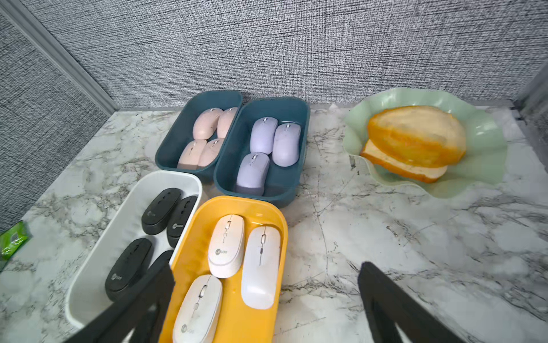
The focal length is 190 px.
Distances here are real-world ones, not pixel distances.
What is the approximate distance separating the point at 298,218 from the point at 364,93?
0.32m

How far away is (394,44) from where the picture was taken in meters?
0.37

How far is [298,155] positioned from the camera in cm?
41.2

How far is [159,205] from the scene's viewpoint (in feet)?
1.34

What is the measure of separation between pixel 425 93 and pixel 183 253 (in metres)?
0.50

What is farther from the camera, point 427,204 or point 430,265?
point 427,204

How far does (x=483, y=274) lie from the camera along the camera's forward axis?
0.838 ft

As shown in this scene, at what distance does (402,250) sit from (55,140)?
0.93 metres

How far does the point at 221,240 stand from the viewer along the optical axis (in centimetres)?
32.1

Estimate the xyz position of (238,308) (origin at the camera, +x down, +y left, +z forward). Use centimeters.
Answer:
(19.9, 4.4, 29.1)

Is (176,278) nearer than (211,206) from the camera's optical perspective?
Yes

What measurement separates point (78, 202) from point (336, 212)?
0.65 meters

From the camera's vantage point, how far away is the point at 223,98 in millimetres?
529

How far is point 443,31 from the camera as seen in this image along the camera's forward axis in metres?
0.34

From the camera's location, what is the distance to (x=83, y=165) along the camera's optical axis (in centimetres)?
60.4

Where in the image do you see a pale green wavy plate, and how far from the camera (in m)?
(486,166), 0.280 m

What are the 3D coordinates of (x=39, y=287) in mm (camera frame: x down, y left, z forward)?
(231, 468, 393)

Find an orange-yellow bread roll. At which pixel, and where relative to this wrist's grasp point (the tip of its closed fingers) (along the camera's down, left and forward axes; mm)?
(414,133), offset (-100, -231, 205)
